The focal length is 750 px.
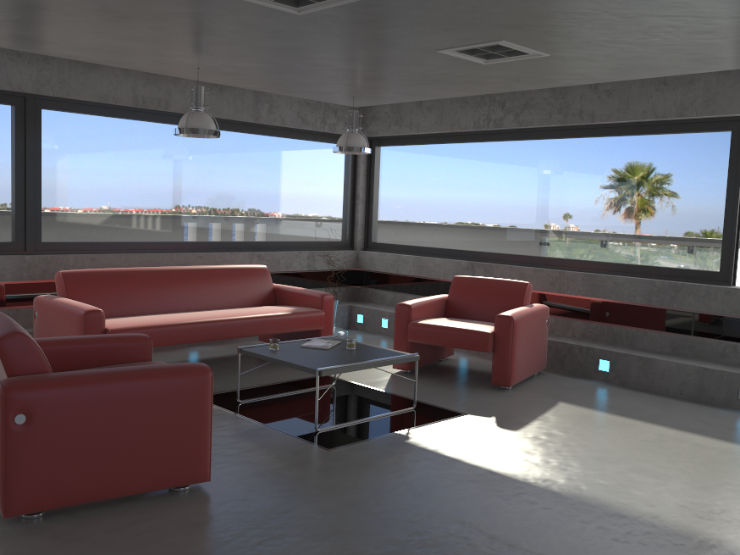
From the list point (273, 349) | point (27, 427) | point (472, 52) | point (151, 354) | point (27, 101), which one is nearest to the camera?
point (27, 427)

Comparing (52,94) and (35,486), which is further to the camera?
(52,94)

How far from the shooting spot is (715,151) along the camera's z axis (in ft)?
22.5

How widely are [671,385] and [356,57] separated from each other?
3919mm

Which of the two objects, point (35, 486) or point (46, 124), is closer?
point (35, 486)

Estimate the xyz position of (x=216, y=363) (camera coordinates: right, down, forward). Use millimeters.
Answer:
(-1470, 818, 7160)

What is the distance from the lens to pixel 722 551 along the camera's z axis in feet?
11.6

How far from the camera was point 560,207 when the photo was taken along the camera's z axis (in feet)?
26.2

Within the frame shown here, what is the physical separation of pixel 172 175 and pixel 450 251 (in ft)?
10.9

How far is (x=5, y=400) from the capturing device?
133 inches

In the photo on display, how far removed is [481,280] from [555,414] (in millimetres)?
1982

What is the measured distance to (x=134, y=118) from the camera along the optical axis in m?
7.68

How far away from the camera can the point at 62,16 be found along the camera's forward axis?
4.65m

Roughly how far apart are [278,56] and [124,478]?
333 cm

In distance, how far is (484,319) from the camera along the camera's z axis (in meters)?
7.33

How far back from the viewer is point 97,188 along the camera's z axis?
754 centimetres

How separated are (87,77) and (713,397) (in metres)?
6.40

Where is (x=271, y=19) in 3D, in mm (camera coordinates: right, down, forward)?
(-598, -1560, 4547)

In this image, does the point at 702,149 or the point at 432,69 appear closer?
the point at 432,69

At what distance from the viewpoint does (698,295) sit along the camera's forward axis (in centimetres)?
681

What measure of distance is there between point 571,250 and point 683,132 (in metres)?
1.61

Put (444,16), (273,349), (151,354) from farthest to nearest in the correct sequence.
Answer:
(273,349), (151,354), (444,16)

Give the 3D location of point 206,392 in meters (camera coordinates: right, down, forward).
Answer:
(-0.86, 0.60, 3.93)
